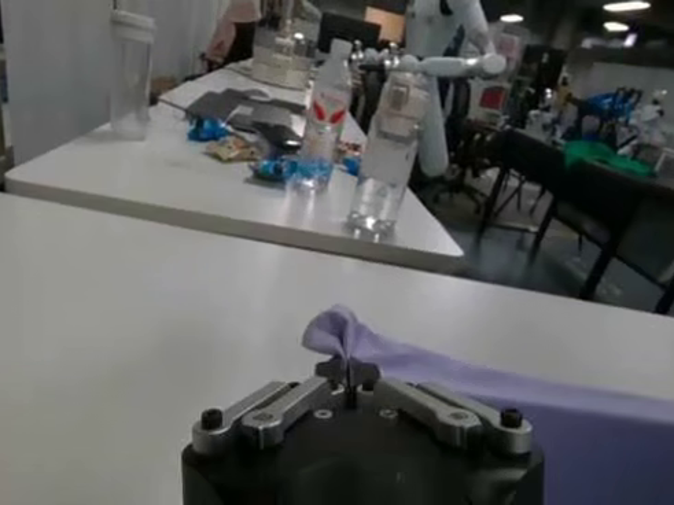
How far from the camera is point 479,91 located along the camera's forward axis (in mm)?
4971

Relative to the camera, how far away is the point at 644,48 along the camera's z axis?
589.0 centimetres

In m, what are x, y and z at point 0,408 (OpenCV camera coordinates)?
(-0.188, 0.087, 0.242)

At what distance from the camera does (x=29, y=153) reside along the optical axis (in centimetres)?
187.8

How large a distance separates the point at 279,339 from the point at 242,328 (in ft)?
0.10

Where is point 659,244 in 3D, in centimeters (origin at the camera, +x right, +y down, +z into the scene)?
(162.6, -3.7, 233.5)

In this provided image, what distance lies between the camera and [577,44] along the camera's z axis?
5964 millimetres

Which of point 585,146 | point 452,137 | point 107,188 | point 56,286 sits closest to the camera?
point 56,286

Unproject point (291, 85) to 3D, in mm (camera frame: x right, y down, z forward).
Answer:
(-203, -734, 2001)

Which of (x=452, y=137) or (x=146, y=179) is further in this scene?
(x=452, y=137)

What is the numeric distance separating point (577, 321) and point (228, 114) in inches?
33.52

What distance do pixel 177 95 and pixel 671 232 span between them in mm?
2331

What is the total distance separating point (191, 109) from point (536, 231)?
10.530ft

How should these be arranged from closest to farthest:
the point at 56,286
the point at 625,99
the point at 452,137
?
the point at 56,286 → the point at 452,137 → the point at 625,99

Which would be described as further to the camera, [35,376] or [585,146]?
[585,146]

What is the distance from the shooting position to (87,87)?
2307mm

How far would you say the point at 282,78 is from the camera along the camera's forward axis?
1.98 metres

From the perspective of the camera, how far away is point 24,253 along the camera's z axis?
37.8 centimetres

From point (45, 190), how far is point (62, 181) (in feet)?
0.08

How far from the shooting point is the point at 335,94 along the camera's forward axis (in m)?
0.69

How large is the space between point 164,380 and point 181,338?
0.05m

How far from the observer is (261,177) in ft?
2.35
